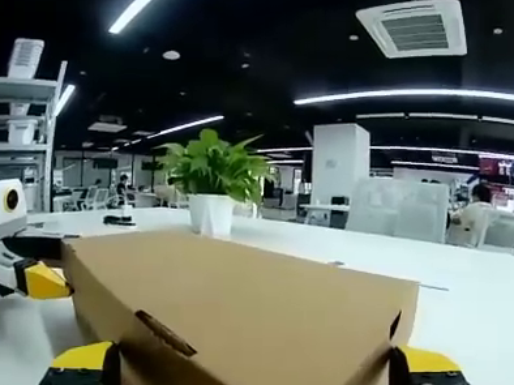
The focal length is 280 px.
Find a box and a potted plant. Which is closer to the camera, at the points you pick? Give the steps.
Box: at (253, 347), depth: about 8.8 cm
Potted plant: at (218, 174), depth: about 80.7 cm
Comparison: 8.8 < 80.7
Closer to the camera: box
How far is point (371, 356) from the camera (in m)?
0.083
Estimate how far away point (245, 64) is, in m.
3.186
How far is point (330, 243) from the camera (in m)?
0.843
